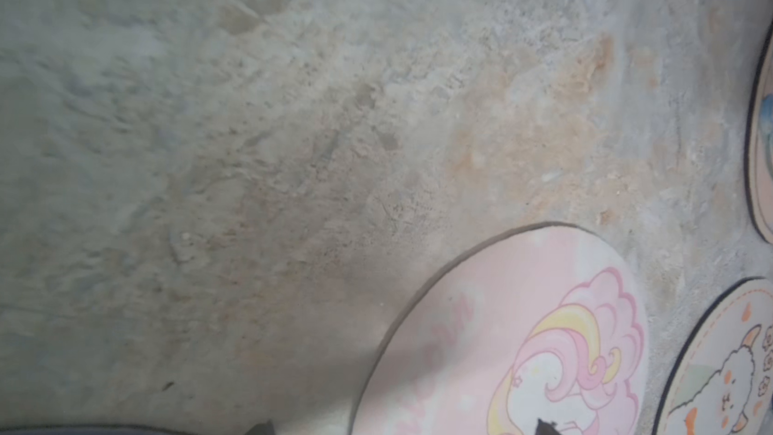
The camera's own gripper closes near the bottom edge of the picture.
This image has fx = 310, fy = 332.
<question>Horizontally speaking, is the pink unicorn coaster @ column 520, row 344 right of the tool tip?</question>
<answer>Yes</answer>
<question>Determine the axial distance between the fingertips and the pink unicorn coaster @ column 520, row 344. No need to be exact.</question>
<answer>Roughly 4 cm</answer>
